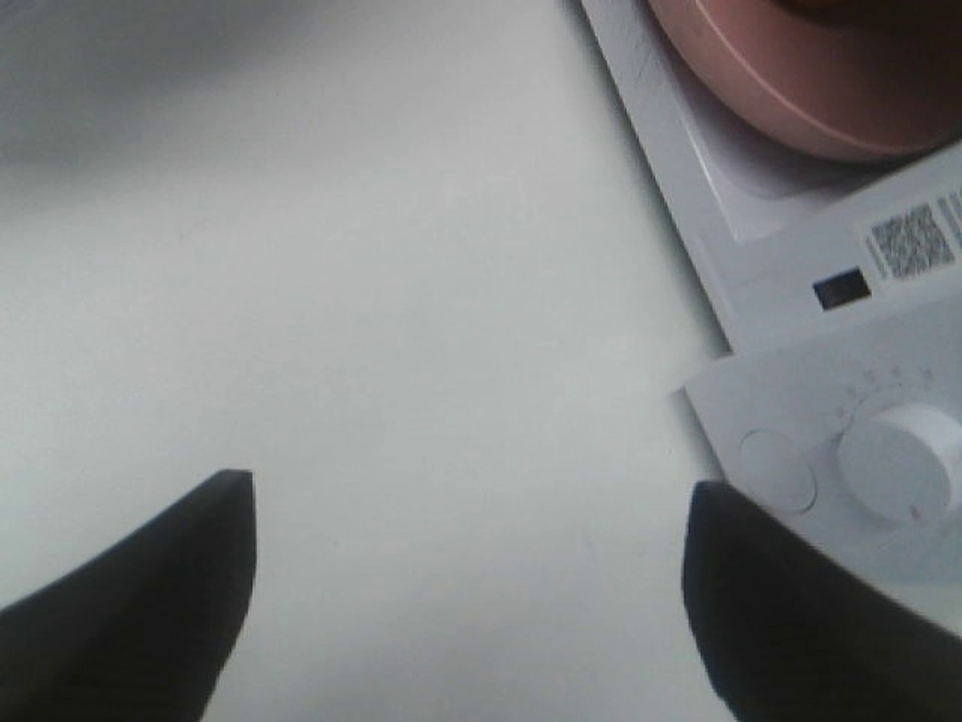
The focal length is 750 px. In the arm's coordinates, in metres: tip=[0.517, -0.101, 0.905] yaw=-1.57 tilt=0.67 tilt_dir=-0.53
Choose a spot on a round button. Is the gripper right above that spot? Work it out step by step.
Round button: at (899, 455)
Where the gripper would land: (302, 505)
Gap right in the image ≈ 0.160 m
Gap up in the image ≈ 0.017 m
Image right, in the arm's axes = (cos(yaw), sin(yaw)) = (cos(-1.57), sin(-1.57)) = (0.001, -1.000)
Image up, in the arm's axes = (-sin(yaw), cos(yaw)) = (1.000, 0.001)
Move = gap right × image right + gap up × image up = 0.160 × (0.001, -1.000) + 0.017 × (1.000, 0.001) = (0.017, -0.160) m
Target = tip + move = (0.517, -0.101) + (0.017, -0.160) = (0.534, -0.261) m
Distance to move = √(0.017² + (-0.160)²) = 0.161 m
Lined up (within 0.02 m)? 0.161 ≥ 0.02, so no
